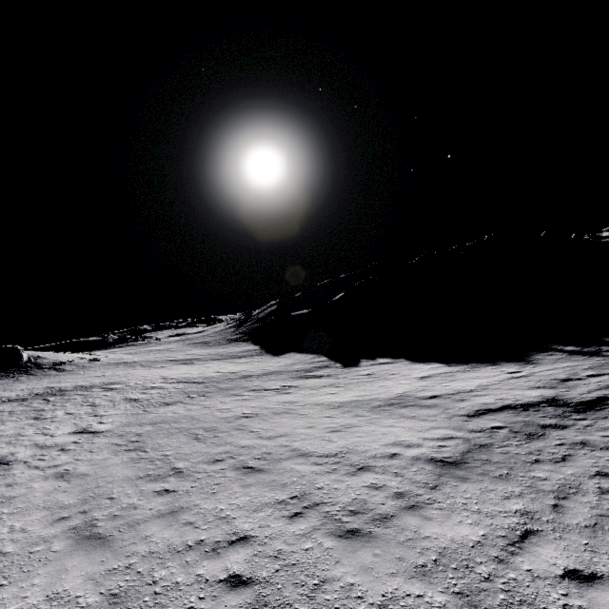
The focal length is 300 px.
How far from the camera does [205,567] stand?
584cm

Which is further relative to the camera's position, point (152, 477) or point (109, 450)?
point (109, 450)

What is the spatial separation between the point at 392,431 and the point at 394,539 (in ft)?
19.3

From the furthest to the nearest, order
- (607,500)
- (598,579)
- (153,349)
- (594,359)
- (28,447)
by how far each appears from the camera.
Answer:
(153,349) > (594,359) > (28,447) > (607,500) > (598,579)

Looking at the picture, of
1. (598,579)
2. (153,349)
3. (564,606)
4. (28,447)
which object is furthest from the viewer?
(153,349)

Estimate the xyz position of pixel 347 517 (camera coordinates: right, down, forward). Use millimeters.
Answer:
(999, 4908, 7027)

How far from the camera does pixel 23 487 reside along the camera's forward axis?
929 cm

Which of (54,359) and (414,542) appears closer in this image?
(414,542)

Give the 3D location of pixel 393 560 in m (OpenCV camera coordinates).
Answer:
(1.67, 4.80, 5.70)

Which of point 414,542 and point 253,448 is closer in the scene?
point 414,542

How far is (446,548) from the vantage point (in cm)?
591

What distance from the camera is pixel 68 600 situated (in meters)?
5.28

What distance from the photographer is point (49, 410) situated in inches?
731

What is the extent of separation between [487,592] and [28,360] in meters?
49.6

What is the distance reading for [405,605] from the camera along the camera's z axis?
15.8ft

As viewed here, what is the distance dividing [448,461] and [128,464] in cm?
1049

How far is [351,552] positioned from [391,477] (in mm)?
3052

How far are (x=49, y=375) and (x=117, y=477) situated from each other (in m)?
31.6

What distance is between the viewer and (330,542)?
20.5ft

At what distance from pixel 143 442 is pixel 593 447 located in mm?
15619

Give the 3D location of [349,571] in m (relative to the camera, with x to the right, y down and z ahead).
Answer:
(0.82, 4.85, 5.53)

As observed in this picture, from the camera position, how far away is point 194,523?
7.14 metres

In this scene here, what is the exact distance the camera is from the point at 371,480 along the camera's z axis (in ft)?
28.0
